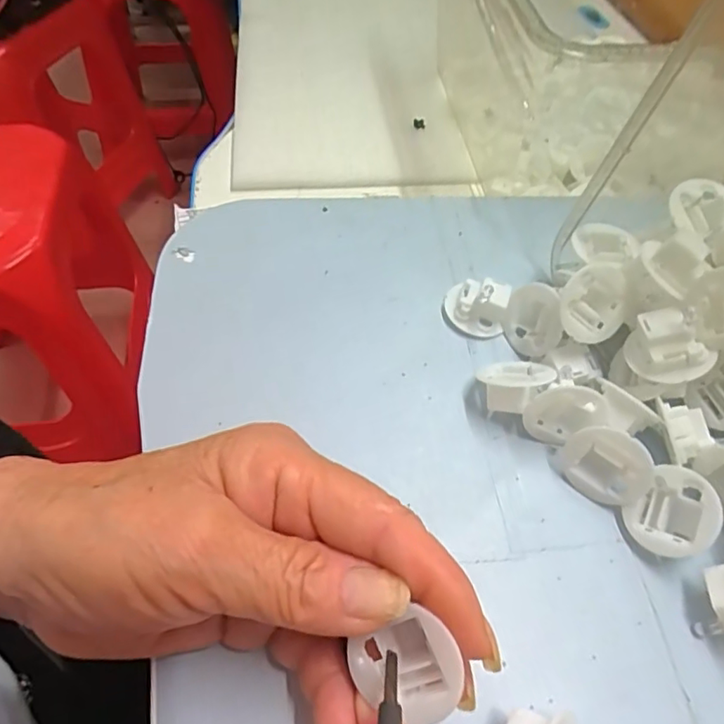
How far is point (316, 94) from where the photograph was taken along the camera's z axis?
53.7 cm

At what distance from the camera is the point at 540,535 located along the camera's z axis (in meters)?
0.217

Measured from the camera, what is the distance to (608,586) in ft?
0.681

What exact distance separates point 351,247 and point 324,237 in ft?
0.049

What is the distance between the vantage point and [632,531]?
0.215 m

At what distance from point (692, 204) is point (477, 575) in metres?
0.182

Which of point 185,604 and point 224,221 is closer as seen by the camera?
point 185,604

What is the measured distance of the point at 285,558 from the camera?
147mm

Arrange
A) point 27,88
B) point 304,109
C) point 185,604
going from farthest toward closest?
point 27,88, point 304,109, point 185,604

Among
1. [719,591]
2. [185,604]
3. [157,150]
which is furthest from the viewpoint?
[157,150]

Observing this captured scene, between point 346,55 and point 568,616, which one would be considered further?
point 346,55

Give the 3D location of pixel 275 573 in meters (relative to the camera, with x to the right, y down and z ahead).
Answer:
(-0.022, 0.055, 0.145)

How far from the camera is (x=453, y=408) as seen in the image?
0.248 m

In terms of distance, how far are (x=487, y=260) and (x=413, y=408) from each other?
10.0 cm

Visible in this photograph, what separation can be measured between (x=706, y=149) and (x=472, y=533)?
35.3 centimetres

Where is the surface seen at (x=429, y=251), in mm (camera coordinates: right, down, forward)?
(36, -59, 298)

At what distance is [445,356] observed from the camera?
26.2 centimetres

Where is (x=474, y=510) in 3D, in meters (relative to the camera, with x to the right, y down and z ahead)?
(0.045, 0.059, 0.222)

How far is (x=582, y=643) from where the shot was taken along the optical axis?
0.645ft

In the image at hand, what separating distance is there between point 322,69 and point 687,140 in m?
0.329

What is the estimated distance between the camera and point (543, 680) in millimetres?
190

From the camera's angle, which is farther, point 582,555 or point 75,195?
point 75,195

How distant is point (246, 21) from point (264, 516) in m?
0.523
